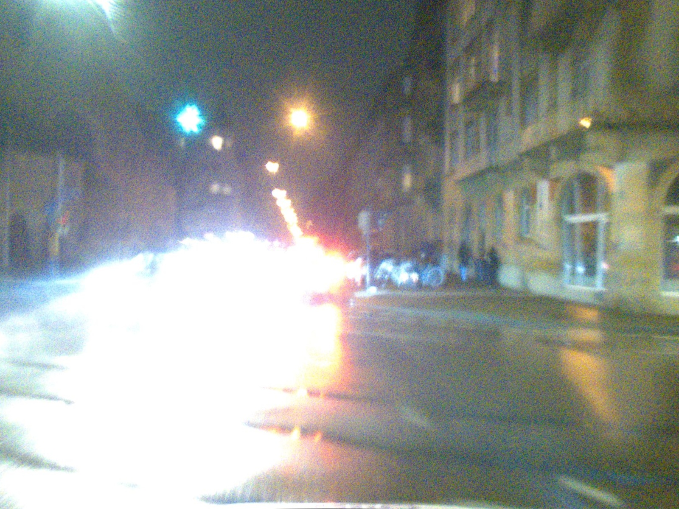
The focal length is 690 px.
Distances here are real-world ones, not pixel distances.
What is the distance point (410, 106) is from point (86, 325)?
42.4 m

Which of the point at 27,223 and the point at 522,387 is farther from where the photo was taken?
the point at 27,223

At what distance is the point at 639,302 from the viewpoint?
58.7 ft

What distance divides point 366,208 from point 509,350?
16162 mm

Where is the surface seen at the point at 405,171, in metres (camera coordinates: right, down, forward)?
(5.10, -6.06, 52.86)

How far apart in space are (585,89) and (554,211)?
3843 millimetres

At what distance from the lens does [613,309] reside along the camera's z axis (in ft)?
59.4

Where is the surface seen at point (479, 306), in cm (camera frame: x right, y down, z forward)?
(395, 140, 1943)

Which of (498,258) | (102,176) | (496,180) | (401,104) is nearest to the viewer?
(498,258)

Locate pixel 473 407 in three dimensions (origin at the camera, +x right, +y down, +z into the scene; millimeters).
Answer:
(1287, 1402, 6593)

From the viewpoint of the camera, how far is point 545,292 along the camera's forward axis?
910 inches

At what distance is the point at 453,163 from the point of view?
39331 millimetres

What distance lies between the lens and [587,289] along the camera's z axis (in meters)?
20.4

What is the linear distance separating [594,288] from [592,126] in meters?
4.72

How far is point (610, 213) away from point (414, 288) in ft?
36.5

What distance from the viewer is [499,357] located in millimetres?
10182

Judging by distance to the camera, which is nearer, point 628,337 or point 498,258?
point 628,337

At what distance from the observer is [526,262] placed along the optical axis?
85.2 feet

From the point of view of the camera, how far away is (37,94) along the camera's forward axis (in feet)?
173

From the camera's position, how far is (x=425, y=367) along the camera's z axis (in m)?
9.15

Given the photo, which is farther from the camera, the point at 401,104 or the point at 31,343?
the point at 401,104

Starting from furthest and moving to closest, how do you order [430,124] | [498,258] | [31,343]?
1. [430,124]
2. [498,258]
3. [31,343]

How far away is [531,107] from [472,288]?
7011 mm
